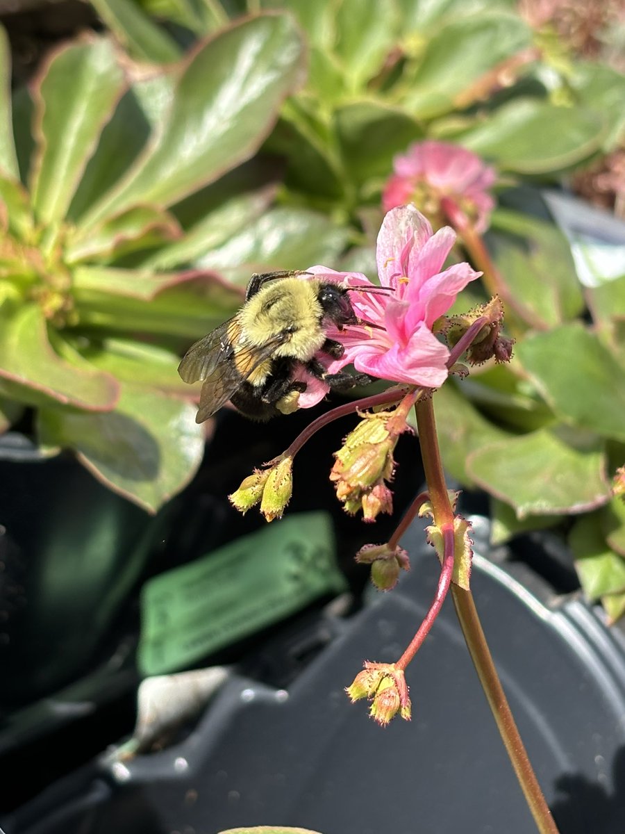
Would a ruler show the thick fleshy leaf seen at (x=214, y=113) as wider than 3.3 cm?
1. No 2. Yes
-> 1.
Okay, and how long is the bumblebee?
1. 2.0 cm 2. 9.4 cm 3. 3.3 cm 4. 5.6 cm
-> 1.
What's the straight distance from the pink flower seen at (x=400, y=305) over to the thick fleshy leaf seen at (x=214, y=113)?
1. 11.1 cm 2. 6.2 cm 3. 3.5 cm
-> 1.
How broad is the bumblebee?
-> 1.0 cm
